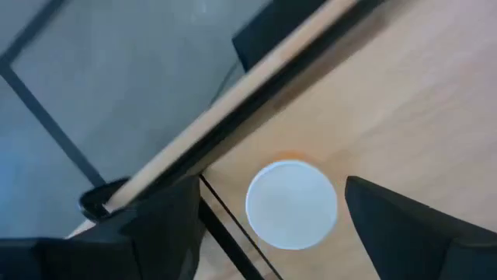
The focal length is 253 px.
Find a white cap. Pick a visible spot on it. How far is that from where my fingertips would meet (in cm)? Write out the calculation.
Where the fingertips would meet: pixel (273, 186), depth ≈ 11.0 cm
White cap: pixel (291, 204), depth ≈ 12.5 cm
Forward = object depth - fingertip depth = 12.5 - 11.0 = 1.5 cm
Right of the fingertips ≈ 1.0 cm
Down from the fingertips ≈ 1.2 cm
Distance = √(forward² + right² + down²) = √(1.5² + 1.0² + 1.2²) = 2.2 cm
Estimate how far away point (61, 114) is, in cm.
101.5
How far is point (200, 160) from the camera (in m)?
0.20
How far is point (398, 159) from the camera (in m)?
0.18
